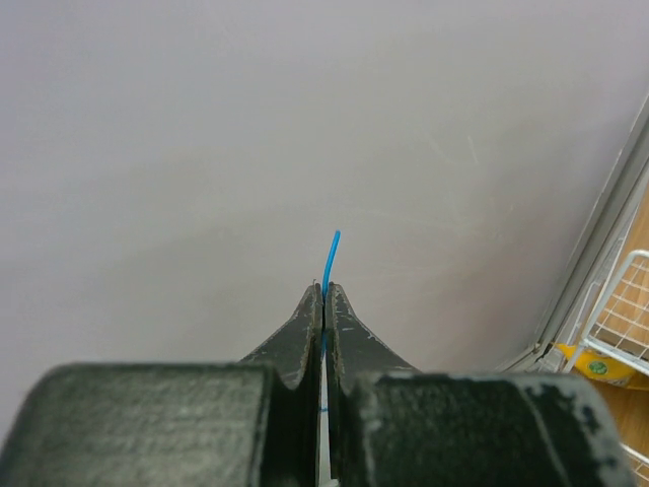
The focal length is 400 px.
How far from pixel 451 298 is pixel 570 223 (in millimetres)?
236

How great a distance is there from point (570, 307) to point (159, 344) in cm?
70.2

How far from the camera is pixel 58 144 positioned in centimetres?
19.3

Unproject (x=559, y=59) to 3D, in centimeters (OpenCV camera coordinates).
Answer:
(21.4, -17.3, 36.8)

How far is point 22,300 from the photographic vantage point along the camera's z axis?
0.729 feet

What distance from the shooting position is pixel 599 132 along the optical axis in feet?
1.584

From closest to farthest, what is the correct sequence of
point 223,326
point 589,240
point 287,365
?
point 287,365, point 223,326, point 589,240

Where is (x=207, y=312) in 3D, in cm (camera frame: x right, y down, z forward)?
(-9.3, 5.2, 30.0)

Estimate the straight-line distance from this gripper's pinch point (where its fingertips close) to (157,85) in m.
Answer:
0.143

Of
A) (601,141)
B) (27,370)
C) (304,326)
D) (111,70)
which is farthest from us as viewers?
(601,141)

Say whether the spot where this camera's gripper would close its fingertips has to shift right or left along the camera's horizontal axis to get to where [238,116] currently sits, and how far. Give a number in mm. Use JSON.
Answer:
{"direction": "left", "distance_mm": 52}

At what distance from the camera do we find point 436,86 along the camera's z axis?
0.305 m

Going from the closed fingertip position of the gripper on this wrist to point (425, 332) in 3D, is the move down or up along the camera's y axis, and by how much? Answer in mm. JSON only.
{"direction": "down", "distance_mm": 94}

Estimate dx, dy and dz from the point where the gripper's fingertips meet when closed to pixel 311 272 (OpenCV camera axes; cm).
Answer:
(-1.4, 0.4, 19.0)

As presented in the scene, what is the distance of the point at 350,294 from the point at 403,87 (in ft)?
0.630

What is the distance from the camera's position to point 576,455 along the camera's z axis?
29 mm

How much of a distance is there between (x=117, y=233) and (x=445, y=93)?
258 mm

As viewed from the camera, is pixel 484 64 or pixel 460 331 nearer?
pixel 484 64

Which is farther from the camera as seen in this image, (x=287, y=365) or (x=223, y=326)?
(x=223, y=326)

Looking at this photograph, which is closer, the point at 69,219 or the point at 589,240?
the point at 69,219

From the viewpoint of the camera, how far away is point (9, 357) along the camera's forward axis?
23.5 cm

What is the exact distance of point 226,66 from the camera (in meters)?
0.216

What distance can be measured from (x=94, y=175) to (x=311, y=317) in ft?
0.541

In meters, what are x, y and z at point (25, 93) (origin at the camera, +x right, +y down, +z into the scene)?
(-0.137, -0.068, 0.177)

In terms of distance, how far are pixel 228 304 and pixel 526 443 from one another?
11.58 inches

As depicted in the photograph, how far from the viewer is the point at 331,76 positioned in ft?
0.830

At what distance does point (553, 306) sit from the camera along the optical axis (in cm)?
72.9
